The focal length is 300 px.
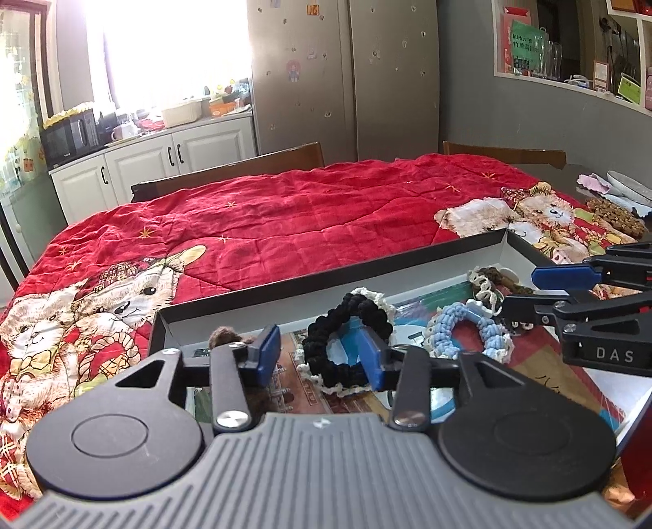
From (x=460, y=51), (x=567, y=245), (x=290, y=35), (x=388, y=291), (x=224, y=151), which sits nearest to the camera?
(x=388, y=291)

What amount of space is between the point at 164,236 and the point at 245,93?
1494 mm

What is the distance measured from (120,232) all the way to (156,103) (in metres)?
1.74

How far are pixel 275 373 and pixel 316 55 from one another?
1292 millimetres

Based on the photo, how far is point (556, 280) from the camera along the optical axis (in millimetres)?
154

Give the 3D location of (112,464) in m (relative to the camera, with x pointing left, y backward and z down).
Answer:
(0.038, -0.034, 0.037)

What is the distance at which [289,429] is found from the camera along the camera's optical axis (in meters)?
0.05

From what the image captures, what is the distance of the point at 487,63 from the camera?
3.209 feet

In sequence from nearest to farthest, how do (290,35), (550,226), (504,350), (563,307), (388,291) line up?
(563,307)
(504,350)
(388,291)
(550,226)
(290,35)

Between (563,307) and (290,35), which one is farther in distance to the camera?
(290,35)

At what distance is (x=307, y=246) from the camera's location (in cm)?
32.4

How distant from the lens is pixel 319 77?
1134 mm

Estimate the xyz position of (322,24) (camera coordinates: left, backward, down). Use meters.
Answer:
(0.003, -1.002, -0.990)

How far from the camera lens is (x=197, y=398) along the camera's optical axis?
0.553 ft

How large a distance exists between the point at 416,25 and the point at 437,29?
0.413 feet

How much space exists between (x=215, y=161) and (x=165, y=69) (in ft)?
2.85

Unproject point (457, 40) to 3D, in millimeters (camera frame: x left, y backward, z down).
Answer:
(-651, -1079, -1056)

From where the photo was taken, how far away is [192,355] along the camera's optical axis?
0.635 feet

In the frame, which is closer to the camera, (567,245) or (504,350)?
(504,350)

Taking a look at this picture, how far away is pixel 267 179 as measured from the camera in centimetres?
47.7

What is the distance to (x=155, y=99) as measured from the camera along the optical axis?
1605 mm

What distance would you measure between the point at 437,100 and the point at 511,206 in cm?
119.6
